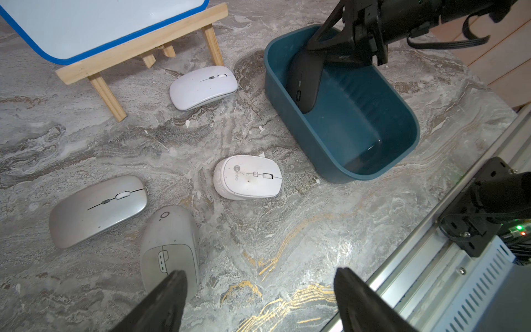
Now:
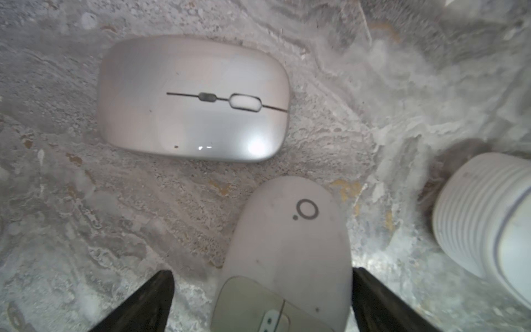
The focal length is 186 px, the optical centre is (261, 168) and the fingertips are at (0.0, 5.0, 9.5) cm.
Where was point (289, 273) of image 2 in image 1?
[158, 236]
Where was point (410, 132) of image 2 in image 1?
[198, 168]
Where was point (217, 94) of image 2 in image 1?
[109, 198]
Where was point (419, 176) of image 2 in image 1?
[210, 180]
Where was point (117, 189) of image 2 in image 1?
[74, 273]
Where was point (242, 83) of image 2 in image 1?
[119, 189]
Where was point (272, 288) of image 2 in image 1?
[157, 245]
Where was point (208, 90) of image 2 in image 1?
[105, 199]
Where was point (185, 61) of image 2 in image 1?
[92, 194]
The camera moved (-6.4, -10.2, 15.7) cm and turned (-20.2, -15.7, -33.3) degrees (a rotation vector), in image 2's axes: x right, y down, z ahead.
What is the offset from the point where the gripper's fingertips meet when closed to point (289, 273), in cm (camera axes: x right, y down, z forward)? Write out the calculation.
Match in image 1: (158, 236)
Lens distortion: small
With the camera's turn undone = (158, 236) rotated by (20.2, 15.7, 33.3) degrees = (216, 122)
Parallax in y = 122 − 273 = -151 px
Pixels from centre = 122 − 168 = -46 px
Depth = (focal length × move down − pixels from centre × move ahead) / parallax = (186 × (-10.2) − (-46) × 15.7) / (-151) = (-1897.2 − (-722.2)) / (-151) = -1175 / (-151) = 7.8 cm
Right of the camera ≈ 1.2 cm
Down from the camera ≈ 4.1 cm
From the fingertips = (right, down, depth) − fingertips = (1.2, 4.1, 7.8) − (0.0, 5.0, 9.5) = (1.2, -0.9, -1.7) cm
Between the fingers? maybe
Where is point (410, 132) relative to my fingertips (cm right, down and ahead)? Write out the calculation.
Match in image 1: (198, 168)
Lens distortion: small
With the camera's turn undone = (198, 168) rotated by (20.2, 15.7, 33.3) degrees = (276, 82)
Parallax in x = 276 − 410 = -134 px
Pixels from centre = 276 − 261 = 15 px
Depth = (focal length × move right − pixels from centre × move ahead) / parallax = (186 × (-6.4) − 15 × 15.7) / (-134) = (-1190.4 − 235.5) / (-134) = -1425.9 / (-134) = 10.6 cm
Right of the camera = (x − centre x) × depth / focal length = (410 − 261) × 10.6 / 186 = 8.5 cm
Down from the camera = (y − centre y) × depth / focal length = (132 − 168) × 10.6 / 186 = -2.1 cm
From the fingertips = (right, down, depth) − fingertips = (8.5, -2.1, 10.6) − (0.0, 5.0, 9.5) = (8.5, -7.1, 1.1) cm
Between the fingers? no
